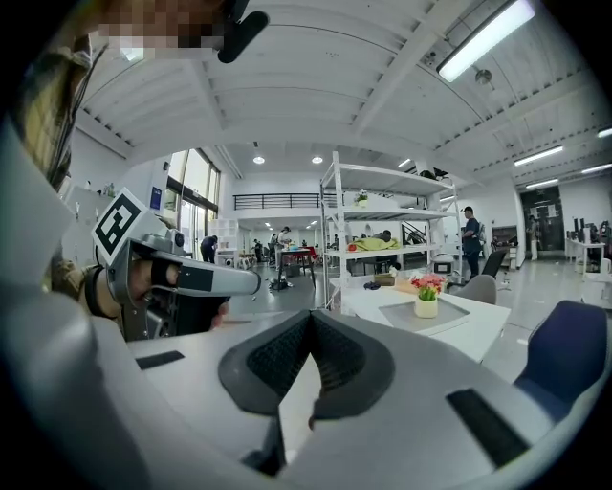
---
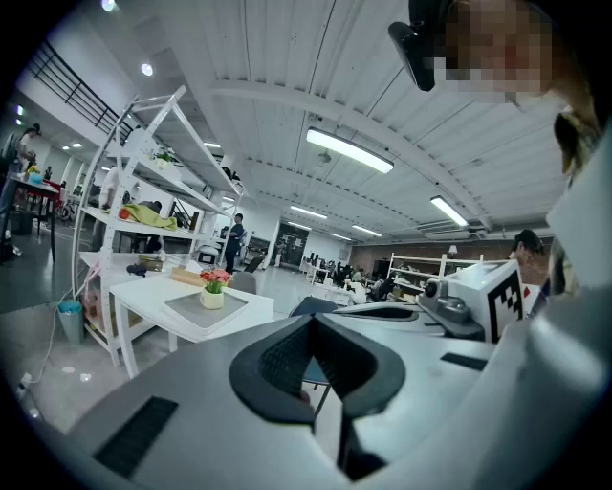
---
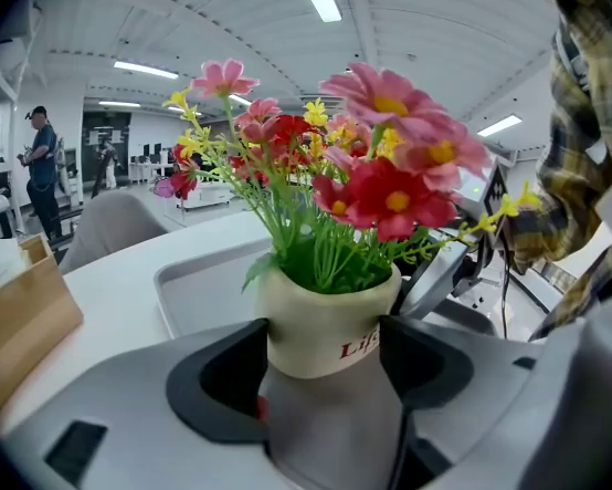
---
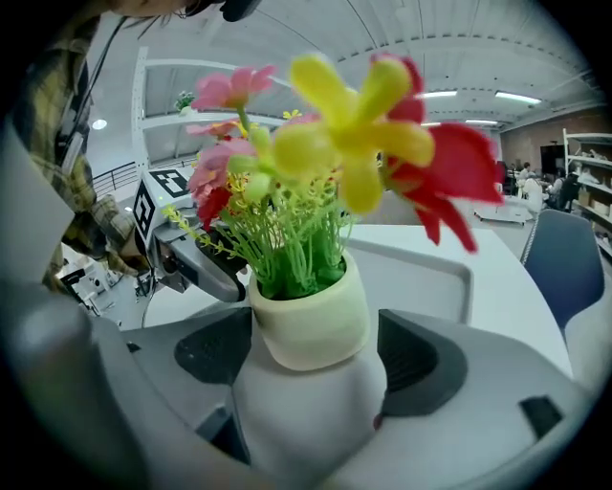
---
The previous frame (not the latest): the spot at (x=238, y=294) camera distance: 0.8 feet.
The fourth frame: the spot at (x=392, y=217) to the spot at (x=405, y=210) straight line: 0.3 feet.
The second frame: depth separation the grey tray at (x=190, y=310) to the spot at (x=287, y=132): 4.9 feet.
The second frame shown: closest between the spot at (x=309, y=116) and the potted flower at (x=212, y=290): The potted flower at (x=212, y=290).
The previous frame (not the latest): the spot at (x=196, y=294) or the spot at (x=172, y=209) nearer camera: The spot at (x=196, y=294).
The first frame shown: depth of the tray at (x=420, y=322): 1.6 feet.
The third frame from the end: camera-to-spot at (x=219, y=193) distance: 8.0 feet.
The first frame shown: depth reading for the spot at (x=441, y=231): 6.6 feet.
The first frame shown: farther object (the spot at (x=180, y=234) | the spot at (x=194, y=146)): The spot at (x=194, y=146).
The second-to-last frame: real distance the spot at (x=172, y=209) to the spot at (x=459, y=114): 19.7 feet.
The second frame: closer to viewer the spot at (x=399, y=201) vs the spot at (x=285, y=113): The spot at (x=285, y=113).
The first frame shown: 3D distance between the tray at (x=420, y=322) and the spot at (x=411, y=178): 5.5 feet.
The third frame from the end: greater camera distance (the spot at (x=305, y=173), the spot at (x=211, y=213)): The spot at (x=305, y=173).
